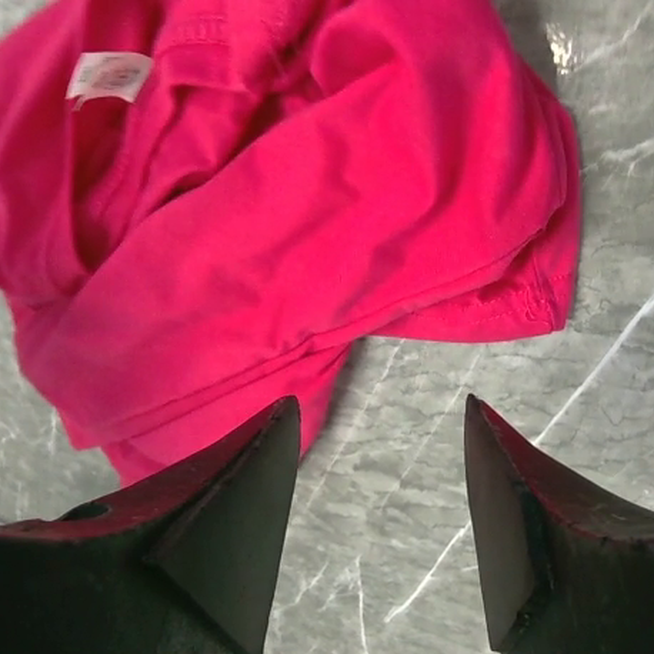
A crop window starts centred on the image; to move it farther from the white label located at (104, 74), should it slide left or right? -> right
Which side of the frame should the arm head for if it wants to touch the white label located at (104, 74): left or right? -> left
